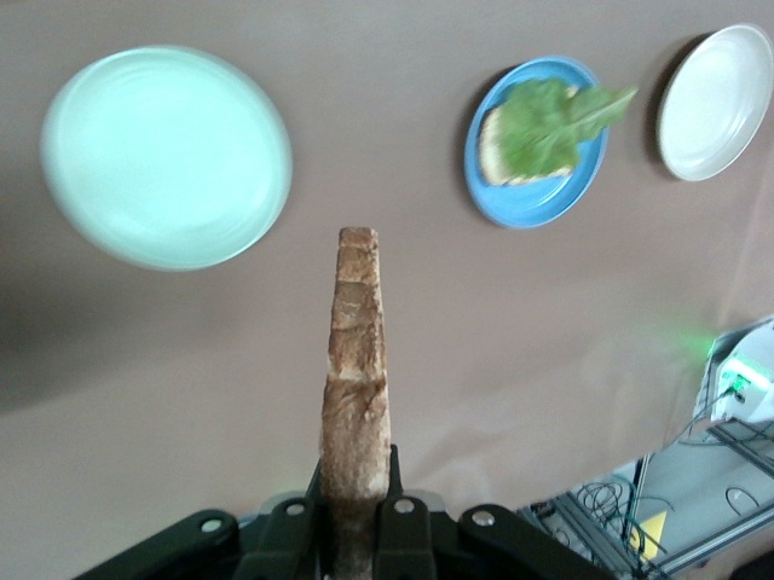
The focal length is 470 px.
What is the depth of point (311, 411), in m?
0.63
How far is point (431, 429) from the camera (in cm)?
72.9
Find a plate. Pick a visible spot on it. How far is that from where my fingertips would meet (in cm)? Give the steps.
Where the fingertips would meet: at (361, 472), depth ≈ 16.4 cm
Plate: at (165, 148), depth ≈ 43.6 cm
Ahead = object depth - fingertip depth = 43.6 - 16.4 = 27.2 cm
Right of the fingertips ≈ -20.1 cm
Down from the fingertips ≈ -20.0 cm
Distance = √(ahead² + right² + down²) = √(27.2² + (-20.1)² + (-20.0)²) = 39.3 cm
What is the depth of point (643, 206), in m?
0.70
